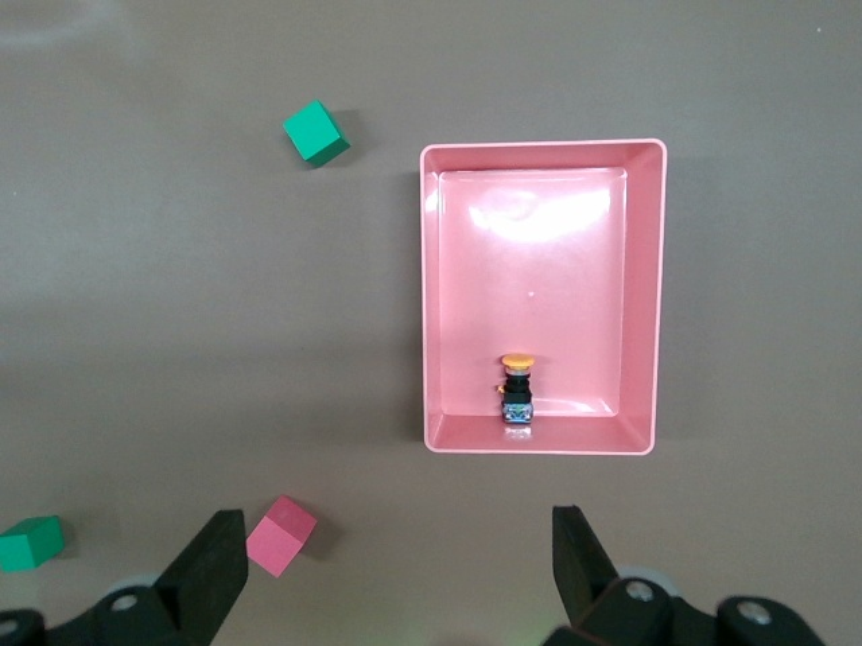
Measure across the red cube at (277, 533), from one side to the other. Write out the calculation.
Actual span ≈ 6.2 cm
Opposite edges: (260, 520), (299, 550)
Span in pixels = √((299 - 260)² + (550 - 520)²) = 49 px
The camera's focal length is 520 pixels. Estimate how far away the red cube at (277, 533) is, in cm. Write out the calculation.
Distance = focal length × actual span / span in pixels = 520 × 6.2 / 49 = 65.8 cm
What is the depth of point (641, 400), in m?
0.565
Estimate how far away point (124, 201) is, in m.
0.653
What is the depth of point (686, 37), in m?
0.572
